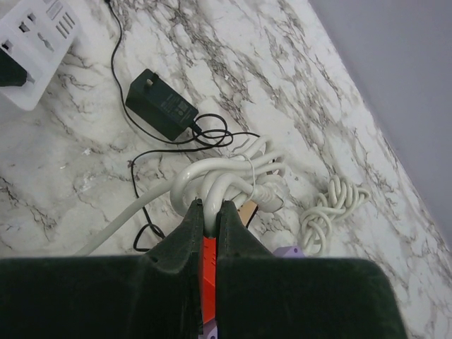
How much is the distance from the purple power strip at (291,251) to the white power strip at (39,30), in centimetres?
34.6 cm
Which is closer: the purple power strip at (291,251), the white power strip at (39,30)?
the white power strip
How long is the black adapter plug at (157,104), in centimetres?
7.2 cm
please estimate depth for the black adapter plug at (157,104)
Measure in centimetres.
29.6 cm
